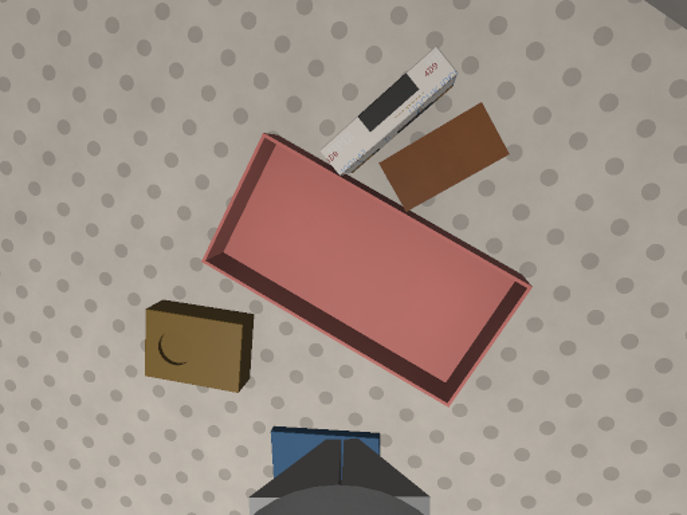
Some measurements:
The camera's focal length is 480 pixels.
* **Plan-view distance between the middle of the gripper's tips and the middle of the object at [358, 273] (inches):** 1 in
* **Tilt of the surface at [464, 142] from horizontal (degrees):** 0°
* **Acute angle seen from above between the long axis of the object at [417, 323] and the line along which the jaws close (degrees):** 30°
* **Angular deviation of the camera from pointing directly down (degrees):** 15°
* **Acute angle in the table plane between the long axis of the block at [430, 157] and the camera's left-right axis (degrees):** 31°
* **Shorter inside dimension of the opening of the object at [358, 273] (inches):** 5 in
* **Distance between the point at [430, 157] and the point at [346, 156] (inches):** 3 in
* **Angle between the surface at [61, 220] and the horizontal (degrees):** 0°
